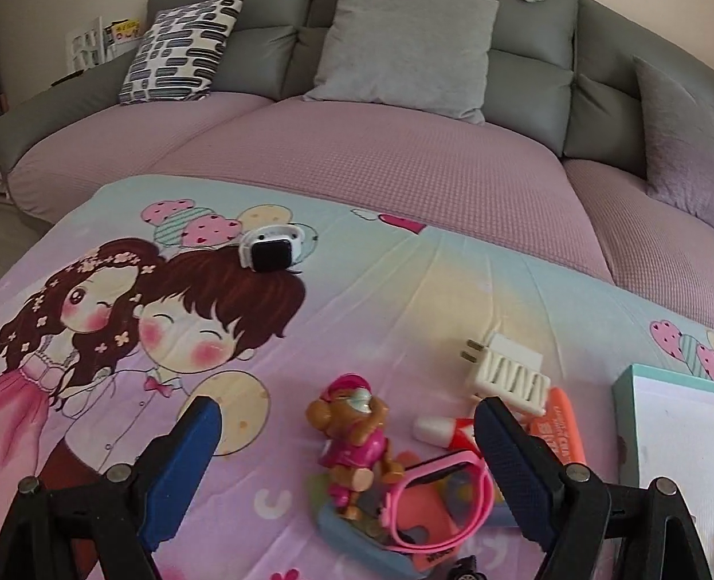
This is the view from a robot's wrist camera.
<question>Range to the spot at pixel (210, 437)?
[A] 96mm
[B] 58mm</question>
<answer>A</answer>
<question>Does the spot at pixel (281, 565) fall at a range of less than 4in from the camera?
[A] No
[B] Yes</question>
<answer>A</answer>
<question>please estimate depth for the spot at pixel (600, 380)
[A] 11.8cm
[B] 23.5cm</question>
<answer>B</answer>
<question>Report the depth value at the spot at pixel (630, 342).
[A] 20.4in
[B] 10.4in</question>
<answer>B</answer>
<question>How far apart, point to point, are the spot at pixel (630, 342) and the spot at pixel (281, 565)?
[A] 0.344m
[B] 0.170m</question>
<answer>A</answer>
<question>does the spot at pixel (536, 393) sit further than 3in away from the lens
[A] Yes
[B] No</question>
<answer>A</answer>
